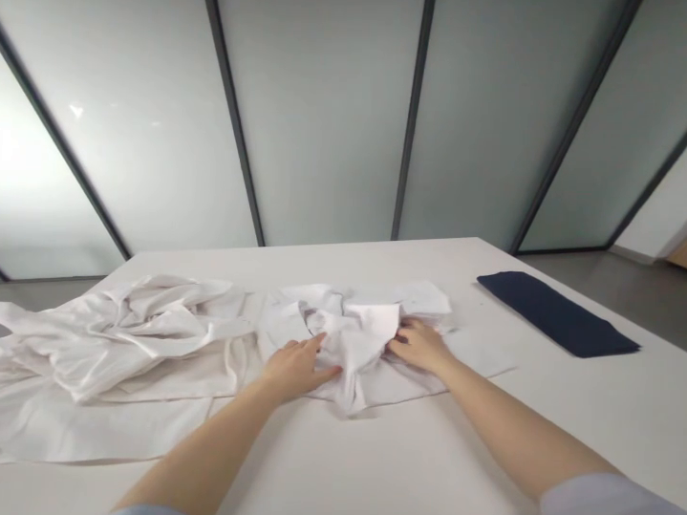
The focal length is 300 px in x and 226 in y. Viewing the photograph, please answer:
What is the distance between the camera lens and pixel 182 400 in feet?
1.26

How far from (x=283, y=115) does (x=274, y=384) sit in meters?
1.88

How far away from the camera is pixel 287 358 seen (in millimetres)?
406

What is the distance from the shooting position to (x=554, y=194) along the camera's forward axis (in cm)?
234.8

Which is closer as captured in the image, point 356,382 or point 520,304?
point 356,382

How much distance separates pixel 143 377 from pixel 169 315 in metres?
0.14

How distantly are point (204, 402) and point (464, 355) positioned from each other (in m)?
0.43

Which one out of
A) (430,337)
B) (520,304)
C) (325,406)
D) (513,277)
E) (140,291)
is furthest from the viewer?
(513,277)

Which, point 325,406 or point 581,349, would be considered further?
point 581,349

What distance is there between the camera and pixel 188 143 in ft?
5.85

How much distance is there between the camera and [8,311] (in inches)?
18.54

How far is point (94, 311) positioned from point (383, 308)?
1.721 feet

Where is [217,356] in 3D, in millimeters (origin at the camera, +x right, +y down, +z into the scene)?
(-213, 221, 459)

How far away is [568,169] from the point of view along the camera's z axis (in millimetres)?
2212

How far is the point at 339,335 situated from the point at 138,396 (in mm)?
341

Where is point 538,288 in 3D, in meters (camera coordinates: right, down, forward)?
(0.439, 0.099, 0.705)

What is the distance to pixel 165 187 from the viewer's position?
1.87m

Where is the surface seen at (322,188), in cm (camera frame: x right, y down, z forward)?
(-15.2, -58.8, 206.4)

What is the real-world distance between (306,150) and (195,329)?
5.663 ft

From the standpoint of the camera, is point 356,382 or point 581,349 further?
point 581,349

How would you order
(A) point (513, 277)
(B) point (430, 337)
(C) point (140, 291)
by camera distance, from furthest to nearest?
(A) point (513, 277)
(C) point (140, 291)
(B) point (430, 337)

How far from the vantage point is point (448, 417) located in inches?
14.73

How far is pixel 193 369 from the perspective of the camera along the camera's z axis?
43.6cm
